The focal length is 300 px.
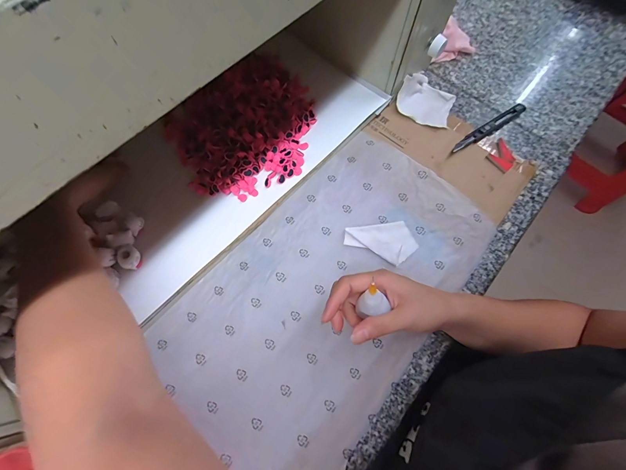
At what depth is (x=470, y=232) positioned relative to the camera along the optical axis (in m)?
0.36

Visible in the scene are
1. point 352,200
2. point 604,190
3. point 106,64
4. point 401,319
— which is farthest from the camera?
point 604,190

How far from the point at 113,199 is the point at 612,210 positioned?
5.827 feet

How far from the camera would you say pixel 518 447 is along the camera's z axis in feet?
0.61

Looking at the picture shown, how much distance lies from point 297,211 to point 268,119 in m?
0.13

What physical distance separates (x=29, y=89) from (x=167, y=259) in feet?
0.82

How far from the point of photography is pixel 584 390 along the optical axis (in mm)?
199

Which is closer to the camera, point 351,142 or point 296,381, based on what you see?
point 296,381

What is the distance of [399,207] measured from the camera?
1.211 feet

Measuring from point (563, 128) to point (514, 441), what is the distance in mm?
473

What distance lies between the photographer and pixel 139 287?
0.32m

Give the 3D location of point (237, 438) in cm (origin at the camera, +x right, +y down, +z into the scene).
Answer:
(-7.1, 19.2, 28.0)

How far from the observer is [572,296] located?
1.39 metres

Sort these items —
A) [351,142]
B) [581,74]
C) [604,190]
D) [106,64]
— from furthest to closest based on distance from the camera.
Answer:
[604,190] > [581,74] > [351,142] > [106,64]

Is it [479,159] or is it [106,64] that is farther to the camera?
[479,159]

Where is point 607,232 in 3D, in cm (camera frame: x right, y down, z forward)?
(129.1, -1.4, 130.7)

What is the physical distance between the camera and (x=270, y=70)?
1.354 feet

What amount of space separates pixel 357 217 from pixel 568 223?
1.45m

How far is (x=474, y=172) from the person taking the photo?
1.325 feet

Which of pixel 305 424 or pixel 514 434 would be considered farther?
pixel 305 424

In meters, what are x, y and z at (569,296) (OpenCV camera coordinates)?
(1.199, 0.284, 1.392)

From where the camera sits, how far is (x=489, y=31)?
0.53 metres

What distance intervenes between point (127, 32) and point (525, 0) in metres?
0.75
